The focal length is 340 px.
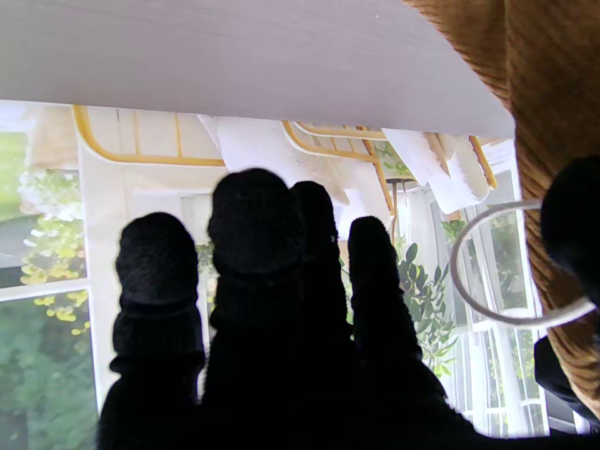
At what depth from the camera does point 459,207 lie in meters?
0.79

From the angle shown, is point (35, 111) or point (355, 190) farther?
point (355, 190)

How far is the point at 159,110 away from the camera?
1.410ft

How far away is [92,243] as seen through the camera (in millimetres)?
391

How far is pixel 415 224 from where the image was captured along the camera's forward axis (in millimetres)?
711

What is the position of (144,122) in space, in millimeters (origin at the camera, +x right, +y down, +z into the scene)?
(-200, -131, 434)

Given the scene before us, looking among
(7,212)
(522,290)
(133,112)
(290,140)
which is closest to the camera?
(7,212)

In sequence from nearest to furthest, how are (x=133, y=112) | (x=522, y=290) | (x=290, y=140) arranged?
(x=133, y=112) < (x=290, y=140) < (x=522, y=290)

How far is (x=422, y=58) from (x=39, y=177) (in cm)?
44.2

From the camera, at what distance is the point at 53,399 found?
35.4 centimetres

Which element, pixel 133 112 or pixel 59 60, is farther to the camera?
pixel 133 112

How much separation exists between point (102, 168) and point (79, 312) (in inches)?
6.62

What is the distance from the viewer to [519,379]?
896mm

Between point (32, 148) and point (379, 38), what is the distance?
0.39m

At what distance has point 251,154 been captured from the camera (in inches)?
20.05

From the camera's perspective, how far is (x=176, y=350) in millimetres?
91

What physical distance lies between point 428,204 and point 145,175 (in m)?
0.56

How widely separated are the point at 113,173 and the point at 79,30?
0.18 metres

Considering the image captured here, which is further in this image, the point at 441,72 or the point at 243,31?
the point at 441,72

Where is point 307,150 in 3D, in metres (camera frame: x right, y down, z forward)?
(0.013, -0.123, 0.566)

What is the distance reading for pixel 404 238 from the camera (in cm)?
68.6

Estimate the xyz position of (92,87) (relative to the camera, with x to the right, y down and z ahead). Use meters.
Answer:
(-0.216, -0.143, 0.350)

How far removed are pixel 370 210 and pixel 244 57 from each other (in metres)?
0.38
